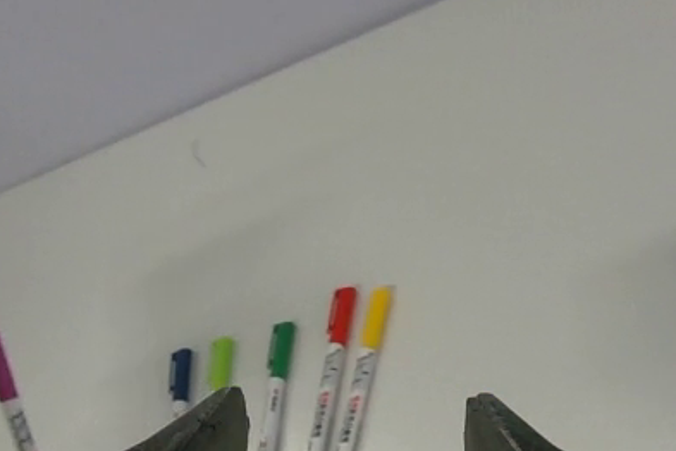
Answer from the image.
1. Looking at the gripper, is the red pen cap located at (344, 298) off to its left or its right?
left
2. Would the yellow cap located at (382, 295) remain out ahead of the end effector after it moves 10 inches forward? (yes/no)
no
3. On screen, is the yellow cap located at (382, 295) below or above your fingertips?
above
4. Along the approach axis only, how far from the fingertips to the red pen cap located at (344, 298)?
about 22.1 centimeters
